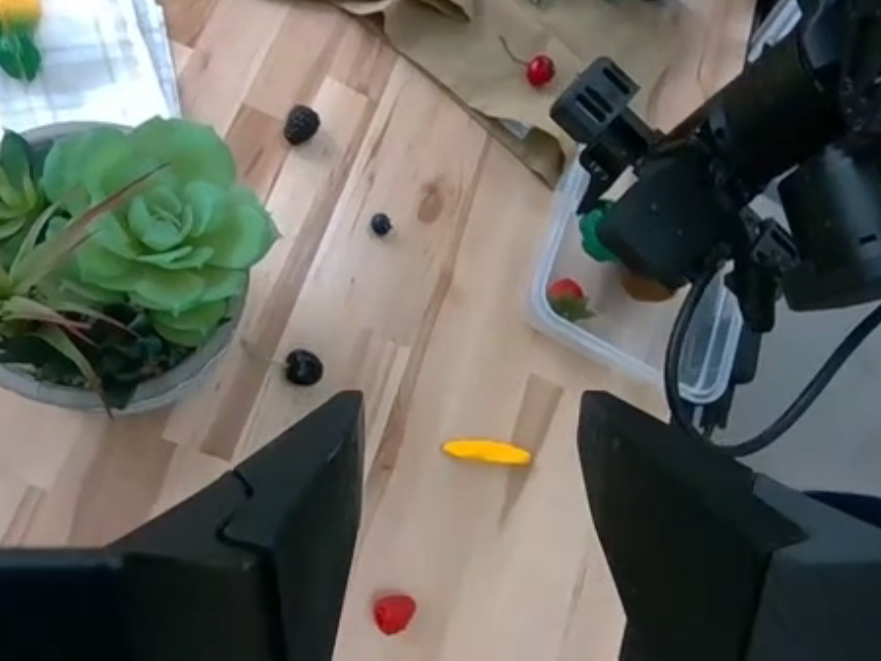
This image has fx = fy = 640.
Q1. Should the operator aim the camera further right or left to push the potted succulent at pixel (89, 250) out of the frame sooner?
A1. right

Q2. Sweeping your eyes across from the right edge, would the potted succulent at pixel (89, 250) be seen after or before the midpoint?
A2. after

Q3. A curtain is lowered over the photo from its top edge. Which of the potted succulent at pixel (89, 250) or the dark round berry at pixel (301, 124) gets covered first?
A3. the dark round berry

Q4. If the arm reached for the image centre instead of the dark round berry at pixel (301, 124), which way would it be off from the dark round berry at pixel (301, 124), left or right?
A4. right

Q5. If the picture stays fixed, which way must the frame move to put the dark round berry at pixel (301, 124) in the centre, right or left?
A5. left

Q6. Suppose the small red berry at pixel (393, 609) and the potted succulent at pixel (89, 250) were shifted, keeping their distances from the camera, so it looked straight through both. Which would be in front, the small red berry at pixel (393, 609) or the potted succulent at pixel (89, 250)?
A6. the potted succulent

